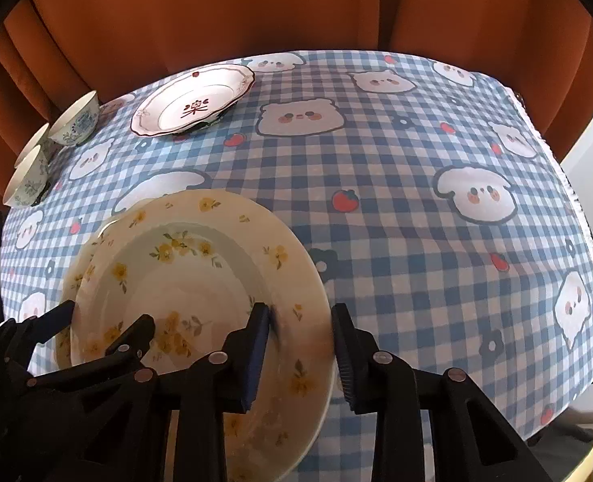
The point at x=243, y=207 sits 5 inches from the camera.
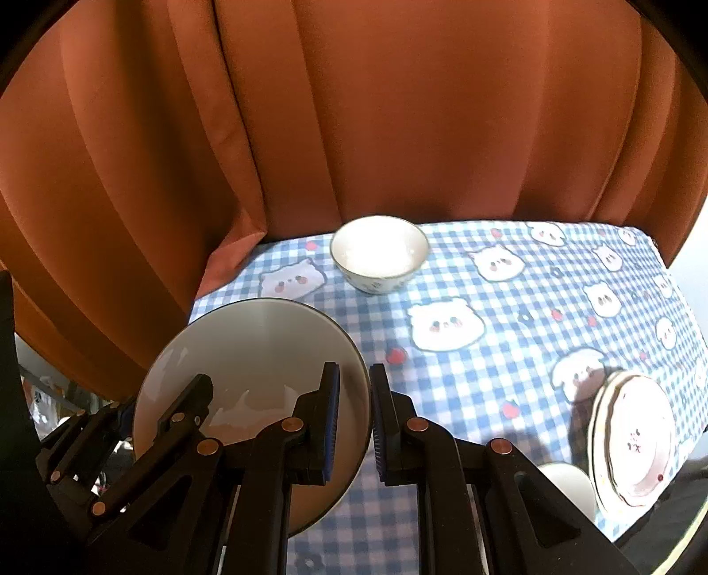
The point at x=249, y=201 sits 13 inches from the camera.
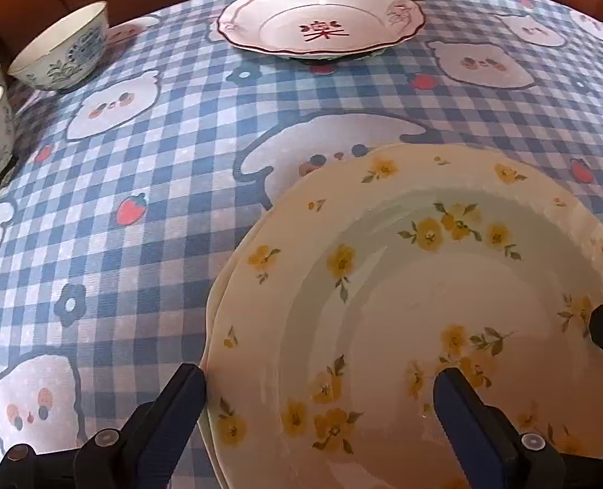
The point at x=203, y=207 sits 8 inches from the camera.
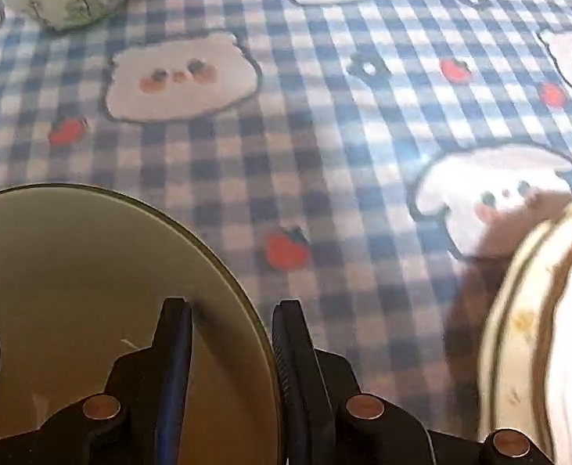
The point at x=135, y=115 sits 11 inches from the camera.
